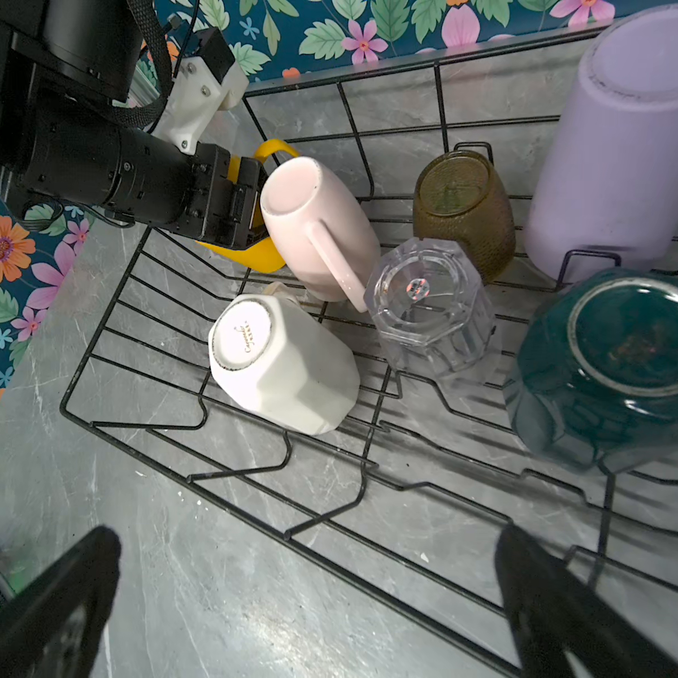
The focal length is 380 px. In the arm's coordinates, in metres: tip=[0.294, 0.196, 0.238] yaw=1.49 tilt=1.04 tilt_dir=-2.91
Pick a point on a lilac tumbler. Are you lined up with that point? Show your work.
Lilac tumbler: at (663, 66)
Spot straight below the gripper: (442, 544)
Gap right in the picture ≈ 0.148 m
Gap up in the picture ≈ 0.172 m
Picture right, in the arm's axes = (cos(yaw), sin(yaw)) = (cos(1.49), sin(1.49)) = (0.081, 0.997)
Picture up, in the arm's axes = (-sin(yaw), cos(yaw)) = (-0.997, 0.081)
Move = gap right × picture right + gap up × picture up = 0.148 × (0.081, 0.997) + 0.172 × (-0.997, 0.081) = (-0.159, 0.161) m
Target = tip + move = (0.294, 0.196) + (-0.159, 0.161) = (0.135, 0.357) m
Distance to move = √((-0.159)² + 0.161²) = 0.226 m
Lined up (within 0.02 m)? 0.226 ≥ 0.02, so no
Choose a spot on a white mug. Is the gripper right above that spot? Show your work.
White mug: at (282, 365)
Spot straight below the gripper: (442, 544)
Gap right in the picture ≈ -0.056 m
Gap up in the picture ≈ 0.090 m
Picture right, in the arm's axes = (cos(yaw), sin(yaw)) = (cos(1.49), sin(1.49)) = (0.081, 0.997)
Picture up, in the arm's axes = (-sin(yaw), cos(yaw)) = (-0.997, 0.081)
Move = gap right × picture right + gap up × picture up = -0.056 × (0.081, 0.997) + 0.090 × (-0.997, 0.081) = (-0.094, -0.049) m
Target = tip + move = (0.294, 0.196) + (-0.094, -0.049) = (0.200, 0.147) m
Distance to move = √((-0.094)² + (-0.049)²) = 0.106 m
Lined up (within 0.02 m)? 0.106 ≥ 0.02, so no
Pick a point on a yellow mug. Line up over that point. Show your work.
Yellow mug: at (267, 264)
Spot straight below the gripper: (442, 544)
Gap right in the picture ≈ -0.121 m
Gap up in the picture ≈ 0.236 m
Picture right, in the arm's axes = (cos(yaw), sin(yaw)) = (cos(1.49), sin(1.49)) = (0.081, 0.997)
Picture up, in the arm's axes = (-sin(yaw), cos(yaw)) = (-0.997, 0.081)
Move = gap right × picture right + gap up × picture up = -0.121 × (0.081, 0.997) + 0.236 × (-0.997, 0.081) = (-0.245, -0.102) m
Target = tip + move = (0.294, 0.196) + (-0.245, -0.102) = (0.049, 0.094) m
Distance to move = √((-0.245)² + (-0.102)²) = 0.265 m
Lined up before moving (within 0.02 m)? 0.265 ≥ 0.02, so no
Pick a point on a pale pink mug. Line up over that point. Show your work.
Pale pink mug: at (324, 236)
Spot straight below the gripper: (442, 544)
Gap right in the picture ≈ -0.031 m
Gap up in the picture ≈ 0.184 m
Picture right, in the arm's axes = (cos(yaw), sin(yaw)) = (cos(1.49), sin(1.49)) = (0.081, 0.997)
Picture up, in the arm's axes = (-sin(yaw), cos(yaw)) = (-0.997, 0.081)
Move = gap right × picture right + gap up × picture up = -0.031 × (0.081, 0.997) + 0.184 × (-0.997, 0.081) = (-0.186, -0.016) m
Target = tip + move = (0.294, 0.196) + (-0.186, -0.016) = (0.108, 0.180) m
Distance to move = √((-0.186)² + (-0.016)²) = 0.187 m
Lined up before moving (within 0.02 m)? 0.187 ≥ 0.02, so no
